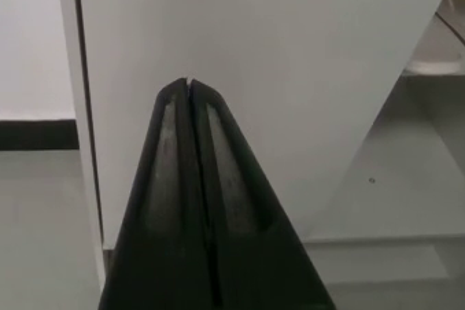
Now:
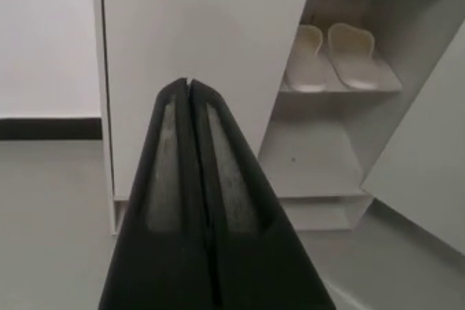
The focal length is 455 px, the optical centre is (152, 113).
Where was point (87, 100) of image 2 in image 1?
[62, 97]
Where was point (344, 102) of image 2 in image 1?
[441, 94]
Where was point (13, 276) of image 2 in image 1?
out of view
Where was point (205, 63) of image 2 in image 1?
[273, 6]
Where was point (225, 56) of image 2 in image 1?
out of view
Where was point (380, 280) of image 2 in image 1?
out of view
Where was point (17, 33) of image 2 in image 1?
out of view
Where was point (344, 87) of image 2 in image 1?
out of view
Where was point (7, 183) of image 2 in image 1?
out of view
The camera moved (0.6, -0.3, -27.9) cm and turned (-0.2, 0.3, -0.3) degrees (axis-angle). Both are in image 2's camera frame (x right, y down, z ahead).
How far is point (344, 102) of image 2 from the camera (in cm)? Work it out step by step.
In image 1: (441, 94)
Lens distortion: small
With the camera's turn undone = (441, 94) rotated by (0.2, -0.3, 0.3) degrees = (438, 94)
Shift in x = 438 - 344 = 94 px
Pixels from centre = 438 - 152 = 286 px
Depth = (focal length × move right - pixels from centre × move ahead) / shift = (455 × 0.6 - 286 × (-27.9)) / 94 = (273 - (-7979.4)) / 94 = 8252.4 / 94 = 87.8 cm
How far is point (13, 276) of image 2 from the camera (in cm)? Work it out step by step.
In image 1: out of view, so can't triangulate
Depth by eye ≈ 78.5 cm
